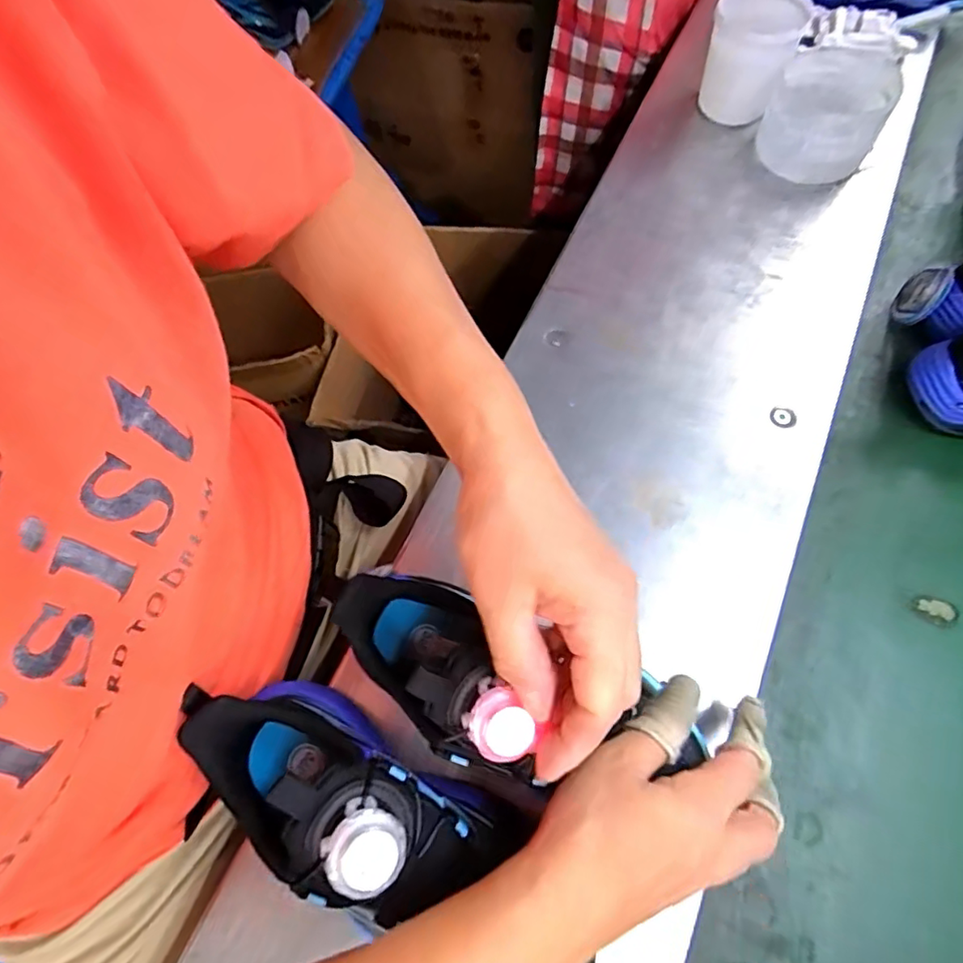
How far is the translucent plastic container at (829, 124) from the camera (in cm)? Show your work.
Edges: (865, 50), (791, 182)
Real size ≈ 13.1 cm
Apparent size = √((865 − 791)² + (182 − 50)²) = 151 px
Focal length ≈ 570 px
Distance from the camera = focal length × real size ÷ apparent size = 570 × 13.1 ÷ 151 = 49.5 cm
